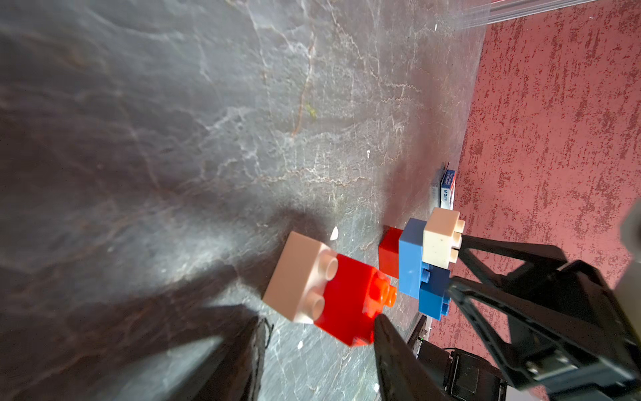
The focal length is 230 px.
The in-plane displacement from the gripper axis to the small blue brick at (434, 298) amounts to 10.3 cm right and 7.6 cm down.
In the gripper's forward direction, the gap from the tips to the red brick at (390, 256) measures 10.2 cm.
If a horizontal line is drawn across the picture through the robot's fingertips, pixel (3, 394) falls below it.
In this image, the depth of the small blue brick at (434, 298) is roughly 20.0 cm.
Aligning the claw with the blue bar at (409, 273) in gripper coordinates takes 8.2 cm right and 6.0 cm down.
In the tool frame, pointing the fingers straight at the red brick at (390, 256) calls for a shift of 6.7 cm right and 5.1 cm down.
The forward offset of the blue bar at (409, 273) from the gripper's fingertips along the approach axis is 9.1 cm.
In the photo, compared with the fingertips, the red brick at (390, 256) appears higher.
